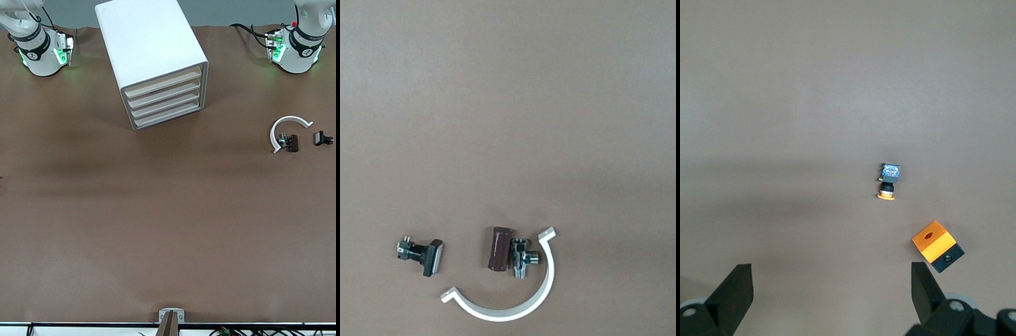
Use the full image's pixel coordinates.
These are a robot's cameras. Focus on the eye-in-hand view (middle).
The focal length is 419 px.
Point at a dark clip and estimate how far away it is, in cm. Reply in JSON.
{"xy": [430, 255], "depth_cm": 61.0}
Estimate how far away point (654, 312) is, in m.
0.643
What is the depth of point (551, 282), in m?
0.616
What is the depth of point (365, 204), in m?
0.626
